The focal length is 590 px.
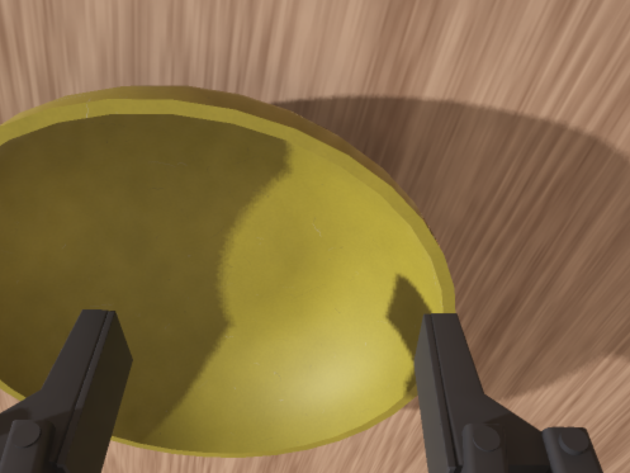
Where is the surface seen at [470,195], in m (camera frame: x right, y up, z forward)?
(0.044, 0.011, 0.165)

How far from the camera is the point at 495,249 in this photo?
0.18m

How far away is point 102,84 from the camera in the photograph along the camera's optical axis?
0.475ft

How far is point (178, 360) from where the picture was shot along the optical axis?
199 mm

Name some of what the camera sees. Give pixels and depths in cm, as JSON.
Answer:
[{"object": "bowl", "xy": [189, 264], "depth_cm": 18.0}]

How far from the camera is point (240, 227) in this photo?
0.17 metres

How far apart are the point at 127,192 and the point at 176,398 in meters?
0.08

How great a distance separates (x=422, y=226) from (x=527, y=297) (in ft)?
0.28

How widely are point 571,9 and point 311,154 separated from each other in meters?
0.07

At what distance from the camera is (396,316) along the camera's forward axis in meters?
0.17

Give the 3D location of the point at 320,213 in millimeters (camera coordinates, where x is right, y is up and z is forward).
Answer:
(1, 6, 165)

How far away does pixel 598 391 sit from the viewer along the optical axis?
0.23 m

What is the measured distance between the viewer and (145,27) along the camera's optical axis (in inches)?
5.32

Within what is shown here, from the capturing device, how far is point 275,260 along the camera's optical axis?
0.584 feet
